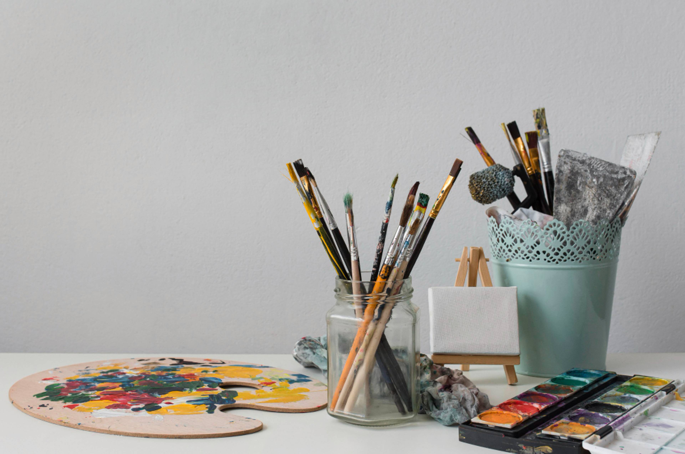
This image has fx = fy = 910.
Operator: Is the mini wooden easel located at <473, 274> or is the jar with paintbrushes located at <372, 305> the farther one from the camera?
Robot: The mini wooden easel
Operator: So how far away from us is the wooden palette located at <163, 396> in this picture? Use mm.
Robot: About 809 mm
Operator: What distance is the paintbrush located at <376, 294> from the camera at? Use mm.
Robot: About 746 mm
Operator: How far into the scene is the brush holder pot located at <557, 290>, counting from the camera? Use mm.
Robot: About 877 mm
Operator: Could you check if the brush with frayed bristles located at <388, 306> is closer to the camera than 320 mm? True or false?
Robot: False
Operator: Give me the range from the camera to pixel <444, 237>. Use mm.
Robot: About 1210 mm
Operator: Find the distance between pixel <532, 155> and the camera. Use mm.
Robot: About 922 mm
